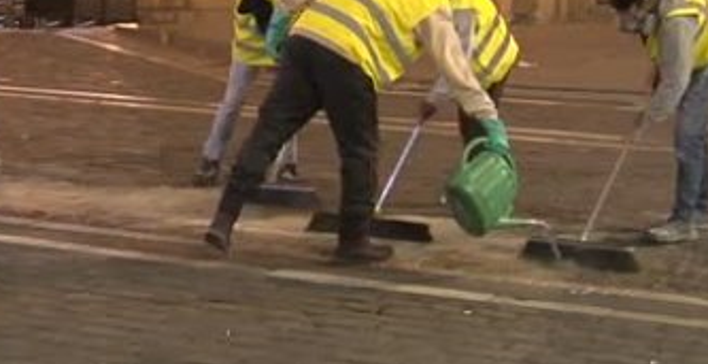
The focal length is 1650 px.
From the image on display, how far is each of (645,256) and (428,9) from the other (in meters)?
1.65

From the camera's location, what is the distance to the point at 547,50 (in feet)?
60.1

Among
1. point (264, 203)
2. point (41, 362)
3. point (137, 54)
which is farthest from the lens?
point (137, 54)

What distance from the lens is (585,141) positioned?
1203cm

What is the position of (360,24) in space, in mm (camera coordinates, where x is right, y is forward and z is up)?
(28, 7184, 686)

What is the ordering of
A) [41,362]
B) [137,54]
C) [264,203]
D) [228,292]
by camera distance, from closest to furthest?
[41,362] < [228,292] < [264,203] < [137,54]

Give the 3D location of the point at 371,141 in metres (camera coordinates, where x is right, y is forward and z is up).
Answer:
(0.07, 7.31, 0.18)

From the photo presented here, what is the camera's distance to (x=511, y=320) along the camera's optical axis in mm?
6603

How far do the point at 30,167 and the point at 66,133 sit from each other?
1585 mm

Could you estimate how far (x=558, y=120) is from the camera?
13300 millimetres

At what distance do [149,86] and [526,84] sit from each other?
141 inches

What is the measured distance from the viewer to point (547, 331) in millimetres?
6456

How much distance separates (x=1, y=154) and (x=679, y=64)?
15.6 feet

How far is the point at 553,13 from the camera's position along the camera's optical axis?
21398mm

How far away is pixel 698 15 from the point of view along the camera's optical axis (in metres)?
7.93

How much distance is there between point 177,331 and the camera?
6228 millimetres

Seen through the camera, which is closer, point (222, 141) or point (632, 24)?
point (632, 24)

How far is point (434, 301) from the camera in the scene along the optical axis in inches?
271

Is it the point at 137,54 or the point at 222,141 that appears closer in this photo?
the point at 222,141

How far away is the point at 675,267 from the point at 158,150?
4362mm

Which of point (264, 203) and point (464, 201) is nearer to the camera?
point (464, 201)

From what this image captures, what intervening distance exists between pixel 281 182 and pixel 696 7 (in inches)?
103

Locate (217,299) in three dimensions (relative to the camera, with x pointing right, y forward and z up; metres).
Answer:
(-0.56, 6.76, -0.48)
